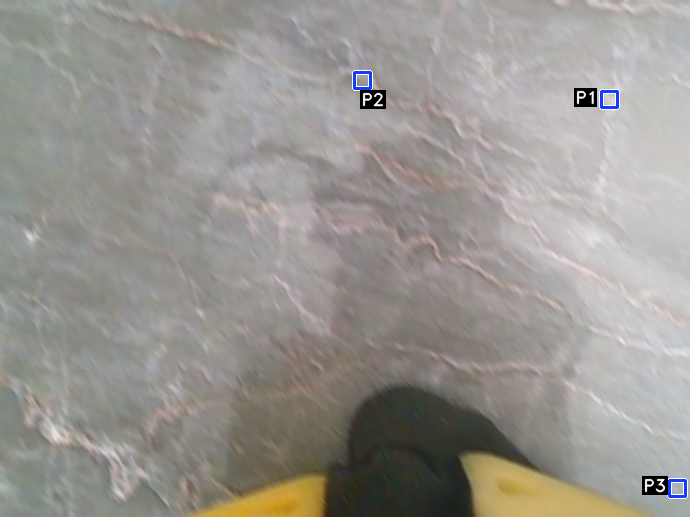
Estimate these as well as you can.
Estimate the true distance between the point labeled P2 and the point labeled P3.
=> 7.9 cm.
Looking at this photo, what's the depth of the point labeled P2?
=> 8.9 cm.
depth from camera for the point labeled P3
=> 8.9 cm.
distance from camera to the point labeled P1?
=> 8.6 cm.
